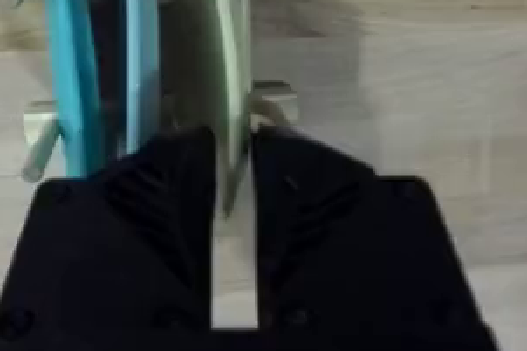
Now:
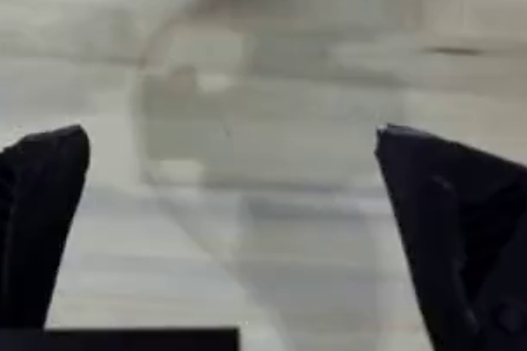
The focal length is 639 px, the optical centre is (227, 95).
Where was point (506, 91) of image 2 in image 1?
out of view
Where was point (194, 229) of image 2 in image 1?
out of view
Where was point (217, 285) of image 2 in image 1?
out of view
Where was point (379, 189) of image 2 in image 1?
out of view
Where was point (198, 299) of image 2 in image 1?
out of view
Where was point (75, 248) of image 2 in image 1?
out of view
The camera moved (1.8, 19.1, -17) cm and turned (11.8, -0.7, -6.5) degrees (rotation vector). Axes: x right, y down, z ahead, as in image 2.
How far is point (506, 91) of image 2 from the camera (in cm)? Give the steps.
In image 1: out of view, so can't triangulate
Depth by eye ~ 50.8 cm
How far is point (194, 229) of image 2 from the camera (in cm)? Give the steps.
In image 1: out of view, so can't triangulate
Depth by eye ~ 49.2 cm
